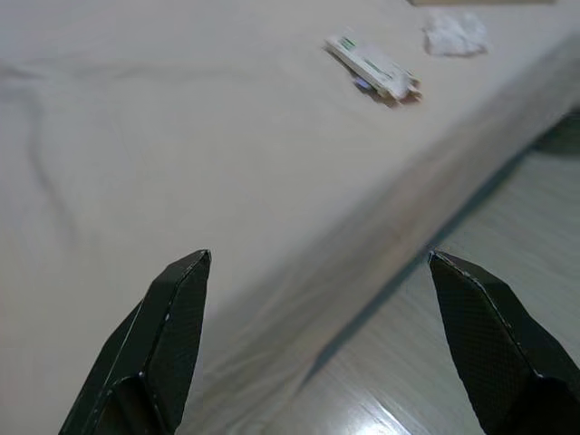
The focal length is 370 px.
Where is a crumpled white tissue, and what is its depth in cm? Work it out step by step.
Pixel: (457, 32)
Endpoints: (424, 33), (486, 33)
Apparent size = 486 − 424 = 62 px
Actual size ≈ 7.9 cm
Depth = focal length × actual size ÷ apparent size = 370 × 7.9 ÷ 62 = 47.1 cm
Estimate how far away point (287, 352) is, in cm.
31.8
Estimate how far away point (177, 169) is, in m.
0.32
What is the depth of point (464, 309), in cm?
9.0
